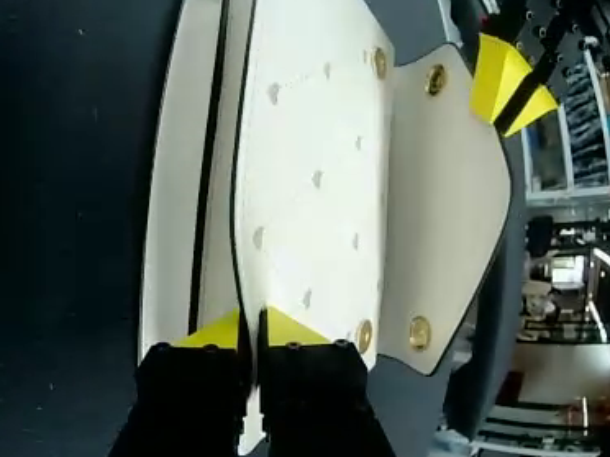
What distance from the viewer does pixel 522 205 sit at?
1.234 meters

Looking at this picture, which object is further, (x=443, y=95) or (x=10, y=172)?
(x=443, y=95)

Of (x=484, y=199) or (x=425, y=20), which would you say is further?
(x=425, y=20)

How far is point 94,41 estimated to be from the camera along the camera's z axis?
0.106m

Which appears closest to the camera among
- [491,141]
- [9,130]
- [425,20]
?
[9,130]

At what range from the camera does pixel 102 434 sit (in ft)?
0.371

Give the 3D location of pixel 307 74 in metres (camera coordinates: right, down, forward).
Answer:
(0.002, -0.059, 0.124)

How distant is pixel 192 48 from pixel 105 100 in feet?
0.158

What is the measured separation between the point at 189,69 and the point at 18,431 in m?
0.175

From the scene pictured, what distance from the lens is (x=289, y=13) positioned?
112 millimetres

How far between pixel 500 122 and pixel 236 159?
0.128m

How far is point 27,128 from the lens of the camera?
9.0 centimetres

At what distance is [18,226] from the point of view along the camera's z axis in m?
0.091

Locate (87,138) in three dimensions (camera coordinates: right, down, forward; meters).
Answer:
(-0.082, -0.033, 0.109)

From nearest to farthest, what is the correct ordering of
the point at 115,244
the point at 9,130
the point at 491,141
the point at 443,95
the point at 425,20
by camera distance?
the point at 9,130
the point at 115,244
the point at 491,141
the point at 443,95
the point at 425,20

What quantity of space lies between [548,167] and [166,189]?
301.6 centimetres

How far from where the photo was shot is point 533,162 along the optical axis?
239.8cm

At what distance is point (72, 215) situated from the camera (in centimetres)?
10.7

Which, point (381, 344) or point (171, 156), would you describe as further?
point (381, 344)

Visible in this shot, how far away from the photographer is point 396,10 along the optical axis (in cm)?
32.6

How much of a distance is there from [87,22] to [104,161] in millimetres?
61

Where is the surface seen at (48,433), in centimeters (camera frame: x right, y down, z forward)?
(-9.8, 9.0, 9.5)

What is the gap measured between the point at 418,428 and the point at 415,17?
0.542 m
